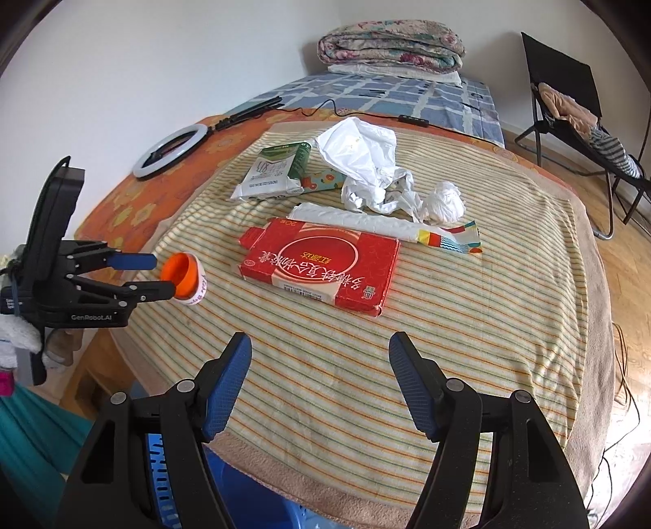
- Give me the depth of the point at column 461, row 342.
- ~17.9cm
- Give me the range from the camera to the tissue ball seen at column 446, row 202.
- ~22.4cm
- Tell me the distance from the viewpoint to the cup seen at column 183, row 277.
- ~25.1cm
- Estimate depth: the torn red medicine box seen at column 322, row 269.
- ~21.6cm
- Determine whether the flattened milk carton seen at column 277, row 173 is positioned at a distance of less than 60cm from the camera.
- Yes
